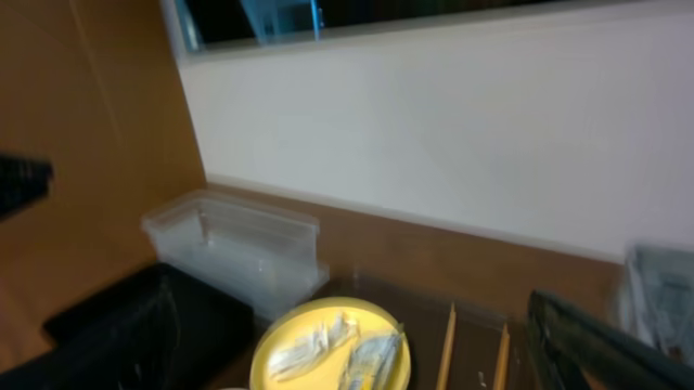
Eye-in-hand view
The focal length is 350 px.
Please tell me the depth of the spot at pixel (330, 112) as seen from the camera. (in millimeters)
It's roughly 748 millimeters from the lens.

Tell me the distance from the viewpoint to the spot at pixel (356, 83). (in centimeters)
Somewhere near 69.1 centimeters.

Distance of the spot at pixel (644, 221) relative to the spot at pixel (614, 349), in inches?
approx 23.4 inches

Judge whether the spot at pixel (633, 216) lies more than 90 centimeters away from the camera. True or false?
False

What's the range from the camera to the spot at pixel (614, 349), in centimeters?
It's about 6.4 centimeters away.

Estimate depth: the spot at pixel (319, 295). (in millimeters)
The camera is 536 millimeters from the spot at pixel (319, 295).

